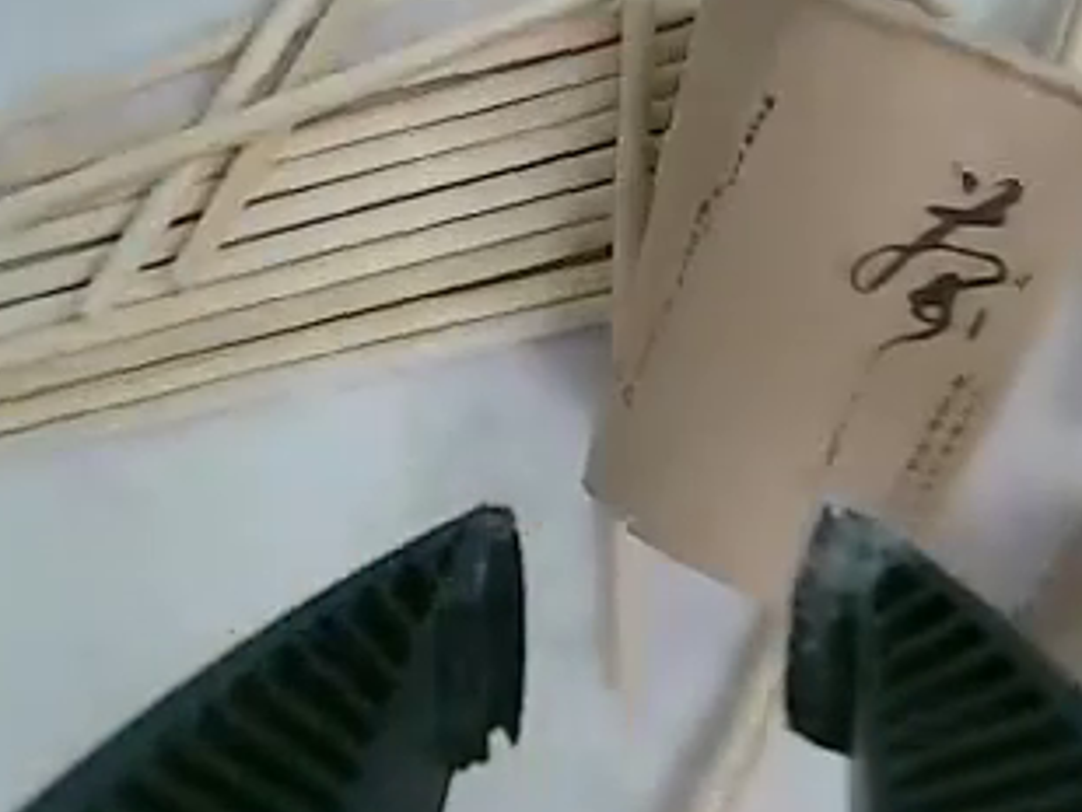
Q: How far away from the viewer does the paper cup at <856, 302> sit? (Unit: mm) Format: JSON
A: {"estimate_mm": 212}
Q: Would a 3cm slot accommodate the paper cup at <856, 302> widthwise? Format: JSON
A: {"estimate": false}
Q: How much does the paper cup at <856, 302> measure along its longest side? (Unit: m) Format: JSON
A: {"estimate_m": 0.081}
